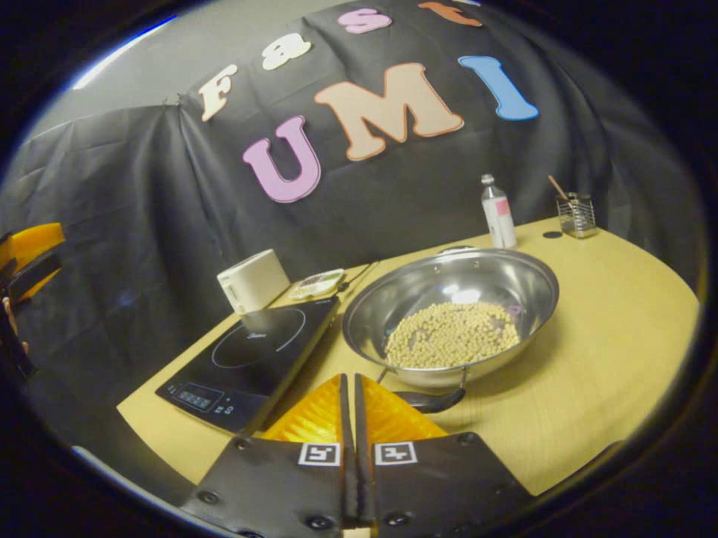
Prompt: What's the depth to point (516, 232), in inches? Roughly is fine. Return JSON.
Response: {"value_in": 22}

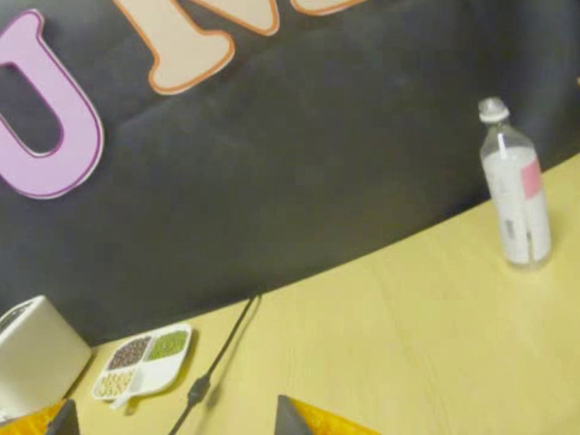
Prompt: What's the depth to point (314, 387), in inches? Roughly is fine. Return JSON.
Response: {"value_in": 14}

